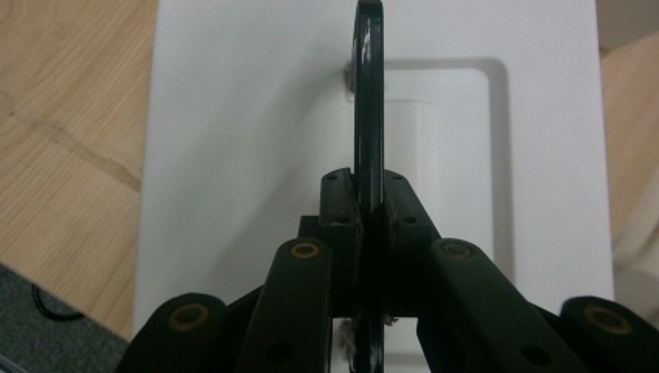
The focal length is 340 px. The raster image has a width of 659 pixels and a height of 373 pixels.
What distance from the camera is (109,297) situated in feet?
0.662

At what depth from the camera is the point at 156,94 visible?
188 millimetres

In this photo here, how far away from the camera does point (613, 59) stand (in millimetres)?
215

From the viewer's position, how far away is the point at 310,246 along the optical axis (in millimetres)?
76

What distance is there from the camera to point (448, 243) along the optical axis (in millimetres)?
76

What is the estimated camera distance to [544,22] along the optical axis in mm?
181

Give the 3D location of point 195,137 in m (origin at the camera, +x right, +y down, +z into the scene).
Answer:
(-0.075, -0.027, 0.187)

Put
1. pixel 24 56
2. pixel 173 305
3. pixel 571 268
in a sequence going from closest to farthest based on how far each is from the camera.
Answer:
pixel 173 305 < pixel 571 268 < pixel 24 56

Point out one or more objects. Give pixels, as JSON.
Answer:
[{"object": "white lid", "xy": [233, 156]}]

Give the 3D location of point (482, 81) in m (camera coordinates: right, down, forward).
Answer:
(0.085, -0.058, 0.186)

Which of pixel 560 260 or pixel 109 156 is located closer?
pixel 560 260

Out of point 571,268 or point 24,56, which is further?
point 24,56

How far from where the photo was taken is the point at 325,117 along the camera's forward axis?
18.9cm

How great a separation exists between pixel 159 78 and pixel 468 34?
0.173 metres

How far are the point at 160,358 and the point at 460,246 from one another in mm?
61

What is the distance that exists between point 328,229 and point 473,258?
32 mm

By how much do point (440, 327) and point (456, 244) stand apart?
18 mm

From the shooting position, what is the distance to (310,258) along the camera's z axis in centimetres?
7.1
